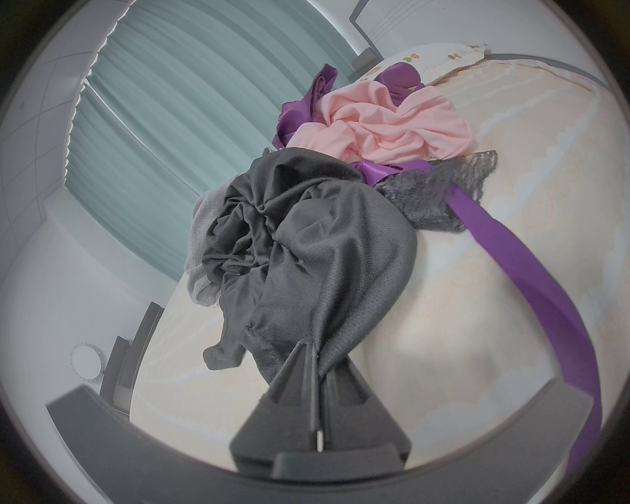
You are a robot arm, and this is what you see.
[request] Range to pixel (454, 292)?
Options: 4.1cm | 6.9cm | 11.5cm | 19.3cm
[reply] 6.9cm
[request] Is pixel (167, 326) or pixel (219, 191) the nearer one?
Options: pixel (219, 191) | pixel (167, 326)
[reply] pixel (219, 191)
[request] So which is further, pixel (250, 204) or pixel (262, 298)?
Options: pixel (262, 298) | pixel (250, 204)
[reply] pixel (250, 204)
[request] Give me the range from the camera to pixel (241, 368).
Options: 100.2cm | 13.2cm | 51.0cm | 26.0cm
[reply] 13.2cm
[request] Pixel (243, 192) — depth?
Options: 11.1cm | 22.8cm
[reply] 22.8cm
